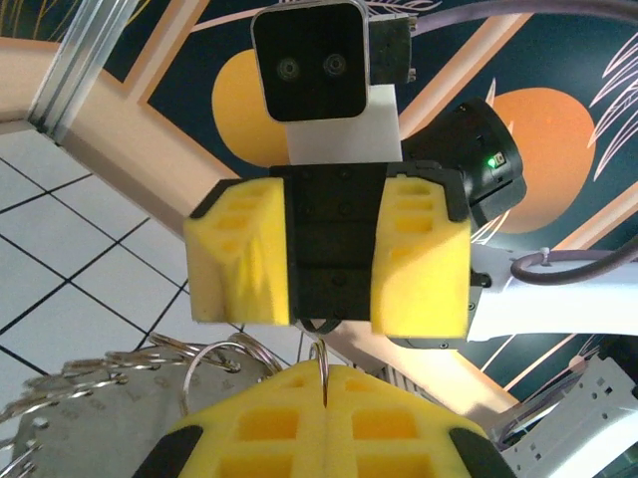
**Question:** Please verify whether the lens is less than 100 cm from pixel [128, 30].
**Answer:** yes

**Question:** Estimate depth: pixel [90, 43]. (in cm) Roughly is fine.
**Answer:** approx. 55 cm

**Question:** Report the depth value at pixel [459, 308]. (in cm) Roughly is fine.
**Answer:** approx. 10 cm

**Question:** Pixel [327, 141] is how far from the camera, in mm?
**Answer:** approx. 174 mm

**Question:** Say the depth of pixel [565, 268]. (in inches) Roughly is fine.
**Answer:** approx. 11 in

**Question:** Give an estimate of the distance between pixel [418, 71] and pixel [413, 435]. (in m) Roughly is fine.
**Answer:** approx. 0.59 m

